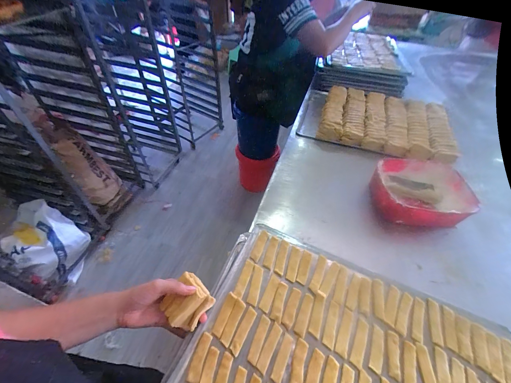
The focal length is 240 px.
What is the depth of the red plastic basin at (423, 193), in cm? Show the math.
Endpoints: (368, 190), (478, 200)
Actual size ≈ 26.4 cm
Size in the image = √((478 − 368)² + (200 − 190)²) = 110 px
Depth = focal length × actual size ÷ size in the image = 240 × 26.4 ÷ 110 = 57.6 cm
